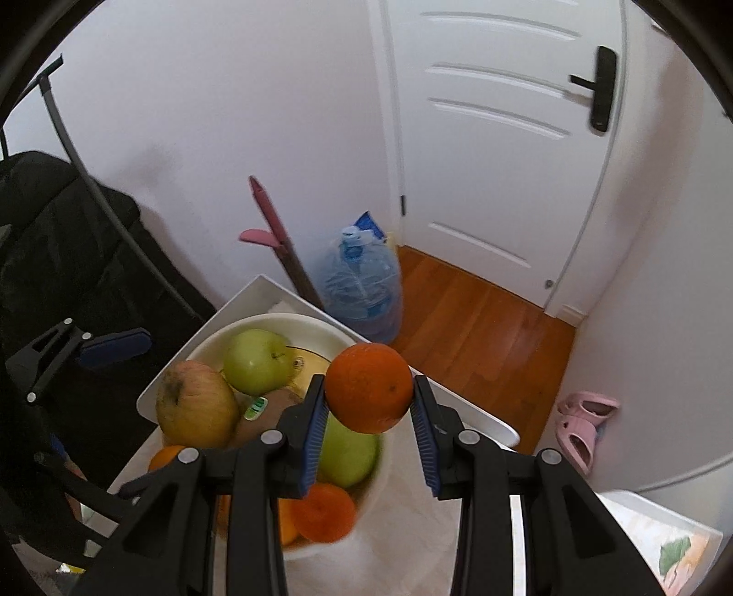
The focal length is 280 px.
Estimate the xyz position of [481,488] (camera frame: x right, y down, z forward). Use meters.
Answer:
(0.028, 0.043, 0.056)

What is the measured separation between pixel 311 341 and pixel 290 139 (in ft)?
2.284

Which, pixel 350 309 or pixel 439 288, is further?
pixel 439 288

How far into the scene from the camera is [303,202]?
32.80 inches

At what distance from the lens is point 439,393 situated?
0.183 meters

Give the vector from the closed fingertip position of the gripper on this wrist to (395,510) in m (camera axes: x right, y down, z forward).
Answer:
(0.019, 0.104, 0.034)

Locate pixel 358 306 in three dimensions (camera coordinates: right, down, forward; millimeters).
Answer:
(-26, -18, 827)

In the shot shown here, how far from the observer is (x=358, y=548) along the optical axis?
0.485ft

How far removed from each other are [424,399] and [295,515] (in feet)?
0.355

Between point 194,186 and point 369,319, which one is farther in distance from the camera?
point 369,319

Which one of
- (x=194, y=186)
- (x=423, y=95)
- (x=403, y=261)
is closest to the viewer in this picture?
(x=194, y=186)

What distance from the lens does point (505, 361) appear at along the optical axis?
3.199 ft

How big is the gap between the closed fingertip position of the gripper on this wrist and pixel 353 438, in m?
0.046

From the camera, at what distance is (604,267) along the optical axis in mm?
729

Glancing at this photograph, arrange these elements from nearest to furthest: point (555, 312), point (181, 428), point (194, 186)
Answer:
point (181, 428) < point (194, 186) < point (555, 312)

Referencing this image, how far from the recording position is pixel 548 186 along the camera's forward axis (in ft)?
2.316

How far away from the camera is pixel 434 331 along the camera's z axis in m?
1.090

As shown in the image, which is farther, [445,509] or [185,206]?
[185,206]

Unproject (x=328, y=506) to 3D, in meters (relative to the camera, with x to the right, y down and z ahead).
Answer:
(-0.021, 0.105, 0.126)

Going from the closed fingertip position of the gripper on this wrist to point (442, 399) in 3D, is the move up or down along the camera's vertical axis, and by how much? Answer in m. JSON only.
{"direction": "down", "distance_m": 0.023}

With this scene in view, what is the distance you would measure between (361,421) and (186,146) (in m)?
0.675

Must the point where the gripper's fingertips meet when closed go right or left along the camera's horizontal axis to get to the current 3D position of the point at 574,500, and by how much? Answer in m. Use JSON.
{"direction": "right", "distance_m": 0.054}

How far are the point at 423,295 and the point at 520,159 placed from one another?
2.274ft

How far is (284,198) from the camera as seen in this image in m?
0.762

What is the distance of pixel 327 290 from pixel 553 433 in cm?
84.8

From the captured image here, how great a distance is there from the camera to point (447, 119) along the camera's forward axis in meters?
0.763

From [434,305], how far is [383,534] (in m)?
1.064
